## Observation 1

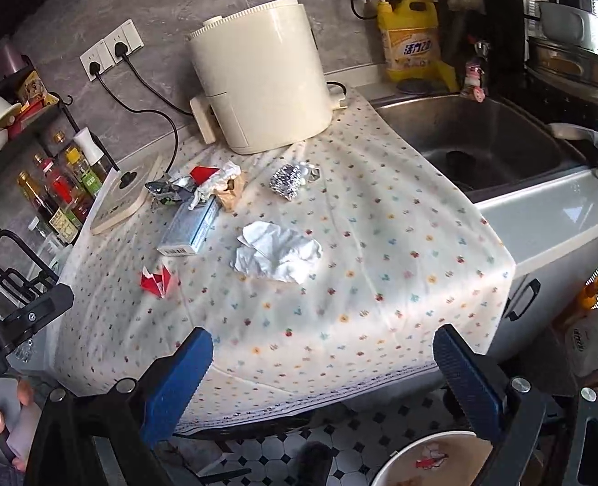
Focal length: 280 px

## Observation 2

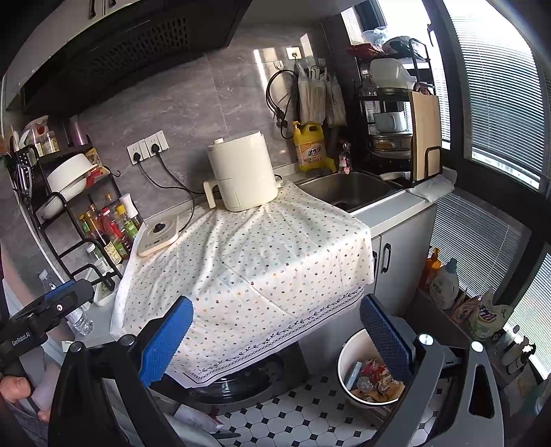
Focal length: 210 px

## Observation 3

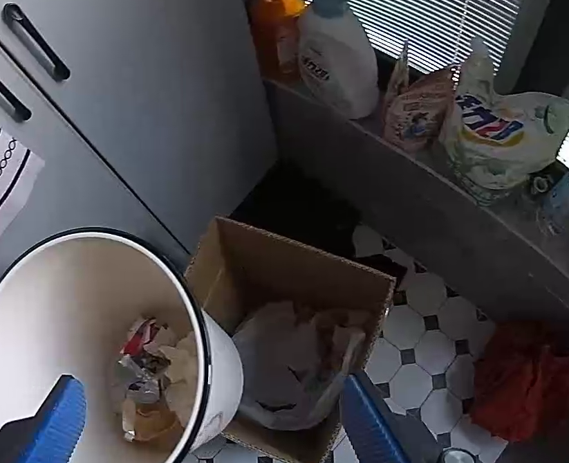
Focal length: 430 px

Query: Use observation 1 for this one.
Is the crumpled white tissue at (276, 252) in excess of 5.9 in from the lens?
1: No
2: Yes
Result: 2
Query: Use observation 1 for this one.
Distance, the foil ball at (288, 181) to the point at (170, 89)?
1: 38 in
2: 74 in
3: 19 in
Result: 3
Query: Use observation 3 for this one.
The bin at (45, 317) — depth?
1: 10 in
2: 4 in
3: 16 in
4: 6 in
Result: 3
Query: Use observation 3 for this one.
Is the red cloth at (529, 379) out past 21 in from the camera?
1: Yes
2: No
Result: 1
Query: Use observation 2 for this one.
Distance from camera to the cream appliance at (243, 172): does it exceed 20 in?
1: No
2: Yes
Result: 2
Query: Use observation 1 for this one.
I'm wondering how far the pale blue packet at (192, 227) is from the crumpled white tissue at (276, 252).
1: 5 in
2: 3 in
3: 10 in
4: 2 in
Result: 1
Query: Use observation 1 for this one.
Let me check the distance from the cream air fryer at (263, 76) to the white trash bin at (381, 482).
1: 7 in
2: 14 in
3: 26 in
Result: 3
